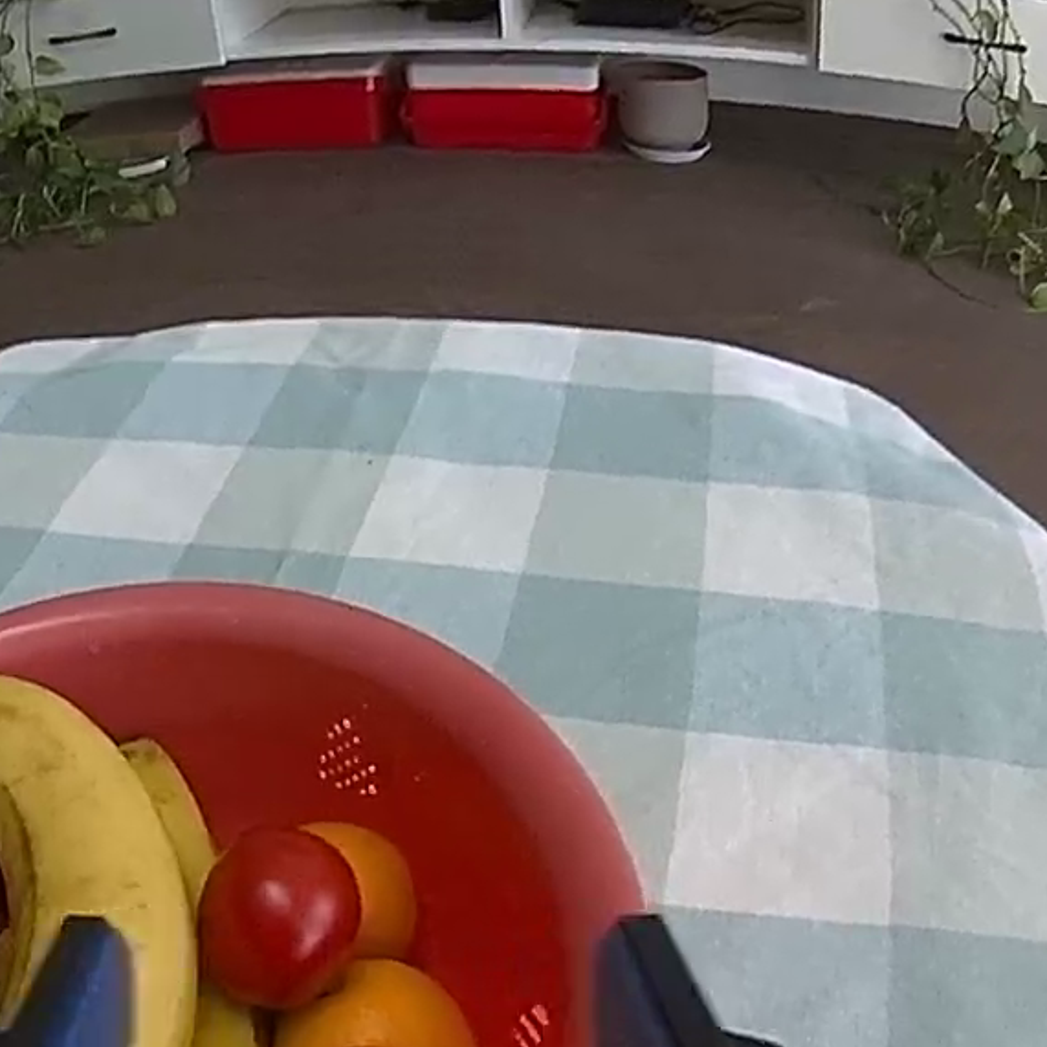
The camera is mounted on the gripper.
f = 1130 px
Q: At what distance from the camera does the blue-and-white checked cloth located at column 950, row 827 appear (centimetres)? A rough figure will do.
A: 25 centimetres.
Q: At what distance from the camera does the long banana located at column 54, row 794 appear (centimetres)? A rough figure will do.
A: 20 centimetres.
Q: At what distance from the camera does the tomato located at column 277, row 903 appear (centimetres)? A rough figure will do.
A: 19 centimetres.
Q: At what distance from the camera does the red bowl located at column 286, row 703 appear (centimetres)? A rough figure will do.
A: 25 centimetres.
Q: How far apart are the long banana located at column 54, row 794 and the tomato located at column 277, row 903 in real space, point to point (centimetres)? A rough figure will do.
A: 5 centimetres.
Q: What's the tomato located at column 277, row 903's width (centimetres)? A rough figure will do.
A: 3 centimetres.
